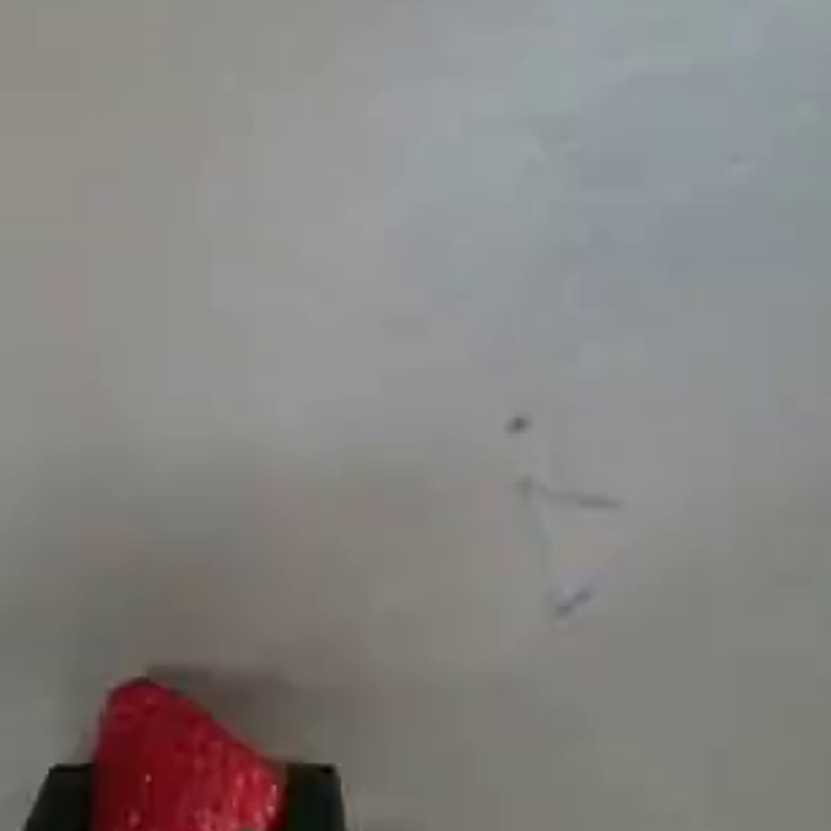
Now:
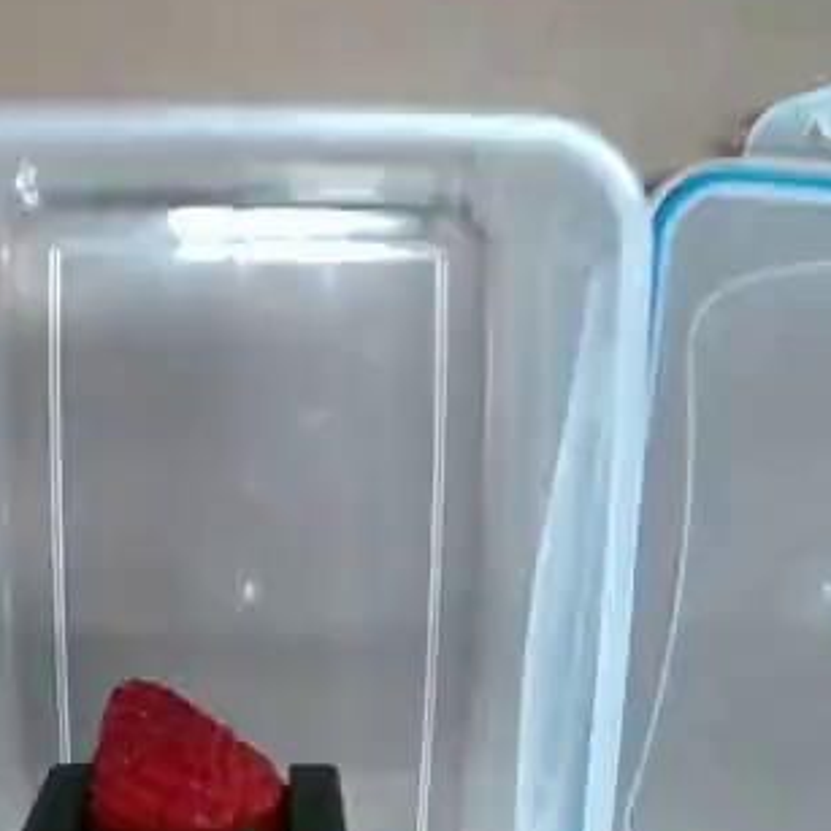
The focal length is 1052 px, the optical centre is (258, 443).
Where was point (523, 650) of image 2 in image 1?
out of view
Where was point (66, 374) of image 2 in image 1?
out of view
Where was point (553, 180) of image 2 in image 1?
out of view
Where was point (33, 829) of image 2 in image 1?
on the gripper
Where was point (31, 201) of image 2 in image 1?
out of view
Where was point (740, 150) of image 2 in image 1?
out of view
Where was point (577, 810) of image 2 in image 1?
out of view
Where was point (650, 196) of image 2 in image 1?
out of view
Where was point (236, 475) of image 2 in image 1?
out of view
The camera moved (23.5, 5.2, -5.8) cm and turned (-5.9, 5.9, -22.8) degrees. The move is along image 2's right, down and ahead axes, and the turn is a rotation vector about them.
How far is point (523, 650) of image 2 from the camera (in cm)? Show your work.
Same point in image 1: out of view, so can't triangulate
Depth by eye ≈ 24.0 cm
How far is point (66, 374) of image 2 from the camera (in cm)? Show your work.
Same point in image 1: out of view, so can't triangulate
Depth by eye ≈ 23.5 cm
